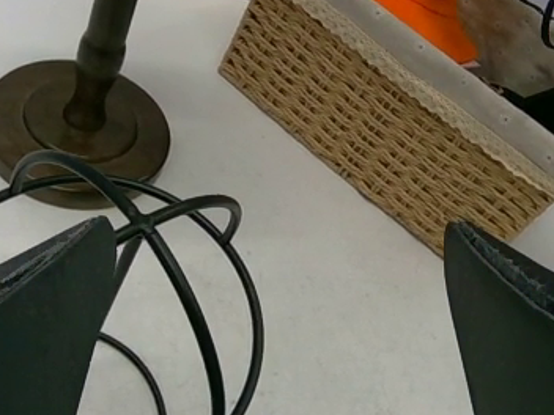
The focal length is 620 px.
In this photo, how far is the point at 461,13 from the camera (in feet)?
2.365

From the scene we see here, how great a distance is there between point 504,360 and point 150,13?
653 millimetres

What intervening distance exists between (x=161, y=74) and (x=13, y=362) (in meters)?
0.559

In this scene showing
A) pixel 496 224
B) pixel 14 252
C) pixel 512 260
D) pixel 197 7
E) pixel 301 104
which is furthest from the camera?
pixel 197 7

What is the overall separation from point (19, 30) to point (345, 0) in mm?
311

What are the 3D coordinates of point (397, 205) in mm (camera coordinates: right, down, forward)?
(122, -3, 625)

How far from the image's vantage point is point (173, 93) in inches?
24.53

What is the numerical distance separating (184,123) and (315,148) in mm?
138

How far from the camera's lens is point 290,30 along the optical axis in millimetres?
591

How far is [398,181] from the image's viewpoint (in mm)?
610

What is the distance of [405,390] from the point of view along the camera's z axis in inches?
20.39

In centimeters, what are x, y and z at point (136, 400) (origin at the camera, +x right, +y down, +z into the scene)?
(-9.4, 12.8, 42.8)

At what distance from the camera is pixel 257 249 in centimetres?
54.7

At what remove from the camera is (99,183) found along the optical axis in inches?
8.60

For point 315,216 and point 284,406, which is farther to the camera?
point 315,216

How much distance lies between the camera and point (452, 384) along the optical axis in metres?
0.540

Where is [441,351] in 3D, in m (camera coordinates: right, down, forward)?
(0.148, 0.128, 0.558)

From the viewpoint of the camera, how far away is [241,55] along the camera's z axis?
64.1cm

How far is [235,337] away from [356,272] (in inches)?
5.67

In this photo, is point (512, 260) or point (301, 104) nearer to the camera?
point (512, 260)

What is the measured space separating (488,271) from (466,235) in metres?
0.018

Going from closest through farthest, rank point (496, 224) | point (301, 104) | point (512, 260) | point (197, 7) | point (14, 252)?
point (512, 260)
point (14, 252)
point (496, 224)
point (301, 104)
point (197, 7)
